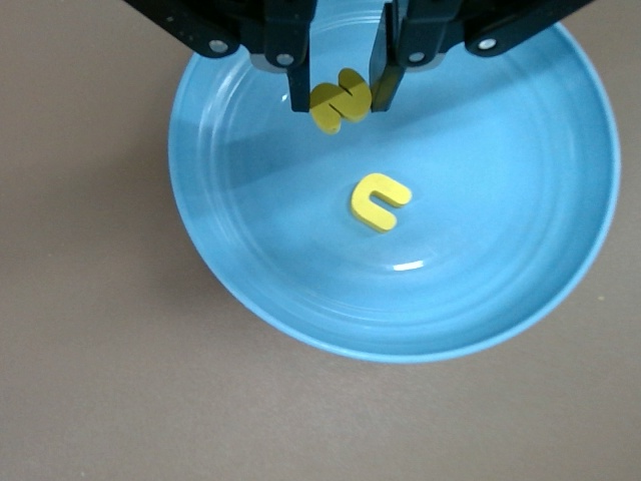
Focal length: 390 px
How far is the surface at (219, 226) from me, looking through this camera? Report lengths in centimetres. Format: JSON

{"estimate_cm": 17.0}

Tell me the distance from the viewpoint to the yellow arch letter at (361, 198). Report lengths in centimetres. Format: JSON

{"estimate_cm": 17.8}

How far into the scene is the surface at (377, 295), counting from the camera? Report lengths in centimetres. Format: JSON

{"estimate_cm": 17.2}

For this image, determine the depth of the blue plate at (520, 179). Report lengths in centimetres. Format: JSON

{"estimate_cm": 18.1}

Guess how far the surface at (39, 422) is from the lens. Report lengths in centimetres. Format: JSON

{"estimate_cm": 17.0}

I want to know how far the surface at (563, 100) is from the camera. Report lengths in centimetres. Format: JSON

{"estimate_cm": 18.1}

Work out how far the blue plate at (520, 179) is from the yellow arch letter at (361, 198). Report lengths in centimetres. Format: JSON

{"estimate_cm": 7.6}

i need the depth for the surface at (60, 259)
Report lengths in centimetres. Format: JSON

{"estimate_cm": 18.6}

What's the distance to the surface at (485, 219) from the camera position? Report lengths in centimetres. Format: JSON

{"estimate_cm": 17.9}

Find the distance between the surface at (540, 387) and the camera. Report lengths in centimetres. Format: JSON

{"estimate_cm": 16.9}

